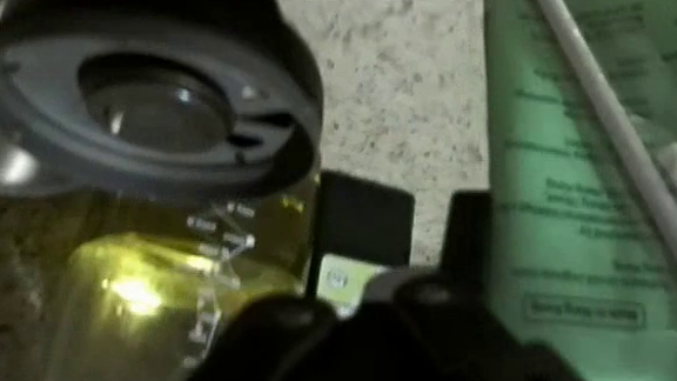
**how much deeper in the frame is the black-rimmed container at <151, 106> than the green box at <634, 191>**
0.109 m

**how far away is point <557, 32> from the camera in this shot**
0.154 m

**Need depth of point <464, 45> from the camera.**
0.308 m

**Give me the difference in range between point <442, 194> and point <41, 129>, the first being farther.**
0.144 m

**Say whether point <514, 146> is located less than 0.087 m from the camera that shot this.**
no

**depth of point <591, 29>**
0.156 m

